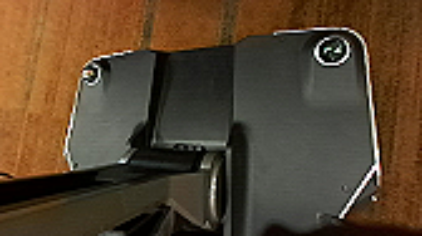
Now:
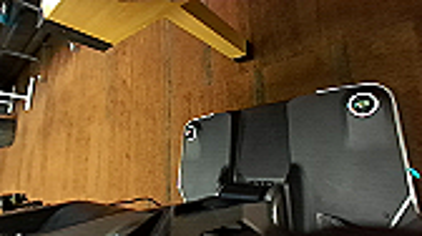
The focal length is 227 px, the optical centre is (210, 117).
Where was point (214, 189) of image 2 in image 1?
[121, 154]
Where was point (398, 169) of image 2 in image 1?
[364, 132]
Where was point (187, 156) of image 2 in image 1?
[82, 108]
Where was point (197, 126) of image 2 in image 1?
[103, 66]
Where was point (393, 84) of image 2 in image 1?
hidden
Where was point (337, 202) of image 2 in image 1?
[289, 172]
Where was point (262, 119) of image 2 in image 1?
[198, 64]
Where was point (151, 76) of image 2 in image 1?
[43, 2]
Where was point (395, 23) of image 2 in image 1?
out of view
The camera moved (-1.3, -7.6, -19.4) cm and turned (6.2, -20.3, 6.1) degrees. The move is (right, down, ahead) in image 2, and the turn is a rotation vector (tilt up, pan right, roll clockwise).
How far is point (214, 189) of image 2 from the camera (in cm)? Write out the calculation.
Match in image 1: (121, 154)
Lens distortion: small
Without the rotation = (121, 154) rotated by (-6.2, 20.3, -6.1) degrees = (210, 181)
Parallax in y = 181 - 189 = -8 px, too small to triangulate
Depth by eye: about 71.1 cm
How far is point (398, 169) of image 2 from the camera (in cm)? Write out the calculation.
Match in image 1: (364, 132)
Lens distortion: small
Without the rotation = (364, 132) rotated by (-6.2, 20.3, -6.1) degrees = (534, 140)
Parallax in x = 534 - 398 = 136 px
Pixels from centre = 534 - 210 = 324 px
Depth = (focal length * move right - pixels from centre * move ahead) / parallax = (227 * (-1.3) - 324 * (-19.4)) / 136 = (-295.1 - (-6285.6)) / 136 = 5990.5 / 136 = 44.0 cm
